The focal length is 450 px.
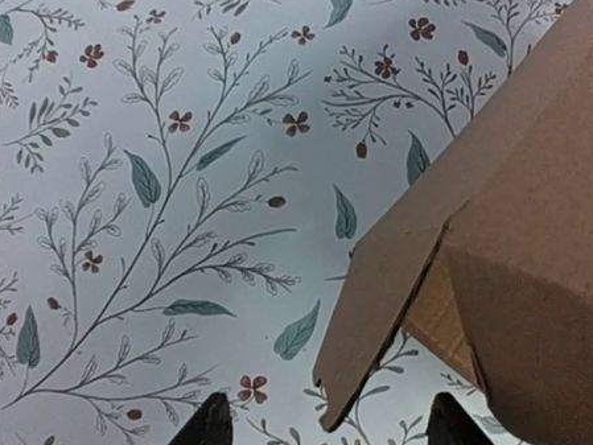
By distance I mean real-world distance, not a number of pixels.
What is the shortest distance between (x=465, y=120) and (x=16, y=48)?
28.8 centimetres

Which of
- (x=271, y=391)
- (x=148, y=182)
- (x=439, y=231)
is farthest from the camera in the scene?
(x=148, y=182)

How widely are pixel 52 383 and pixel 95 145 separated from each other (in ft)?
0.430

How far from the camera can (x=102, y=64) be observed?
0.241 metres

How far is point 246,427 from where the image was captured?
0.653 ft

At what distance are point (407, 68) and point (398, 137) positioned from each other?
43 mm

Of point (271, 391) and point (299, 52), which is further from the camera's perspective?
point (299, 52)

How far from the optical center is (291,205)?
8.59 inches

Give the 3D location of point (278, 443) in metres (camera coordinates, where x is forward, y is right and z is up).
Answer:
(0.197, -0.010, -0.105)

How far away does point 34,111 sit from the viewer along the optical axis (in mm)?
238

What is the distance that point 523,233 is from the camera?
5.9cm

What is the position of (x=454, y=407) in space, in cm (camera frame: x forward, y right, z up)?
(8.4, 3.2, -3.9)

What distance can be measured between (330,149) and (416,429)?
0.472 feet

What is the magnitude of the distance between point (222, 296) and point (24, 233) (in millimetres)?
122

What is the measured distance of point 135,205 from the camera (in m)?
0.223

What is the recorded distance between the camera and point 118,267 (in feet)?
0.712

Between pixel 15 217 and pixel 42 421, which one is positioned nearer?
pixel 42 421

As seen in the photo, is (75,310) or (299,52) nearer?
(75,310)

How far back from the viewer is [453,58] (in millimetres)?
229

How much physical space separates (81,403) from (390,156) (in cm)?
20.5

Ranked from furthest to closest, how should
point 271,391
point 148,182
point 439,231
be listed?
point 148,182 > point 271,391 > point 439,231

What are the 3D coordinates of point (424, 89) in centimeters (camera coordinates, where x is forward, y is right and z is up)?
(22.6, 6.8, 7.1)

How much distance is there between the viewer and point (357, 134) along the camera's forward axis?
223 mm
